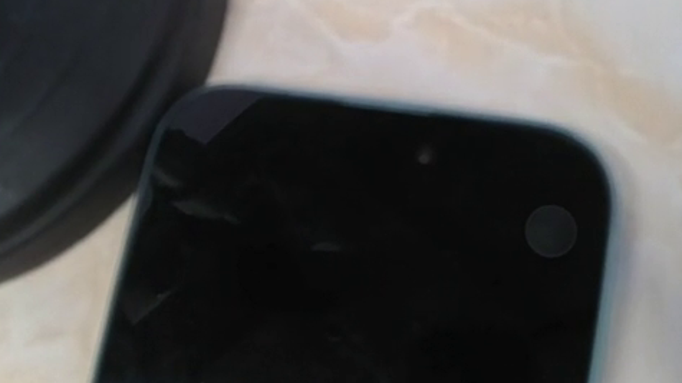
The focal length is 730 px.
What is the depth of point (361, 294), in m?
0.103
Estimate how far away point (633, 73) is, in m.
0.112
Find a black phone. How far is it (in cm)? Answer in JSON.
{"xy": [353, 326], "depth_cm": 10.2}
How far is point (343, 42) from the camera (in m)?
0.122
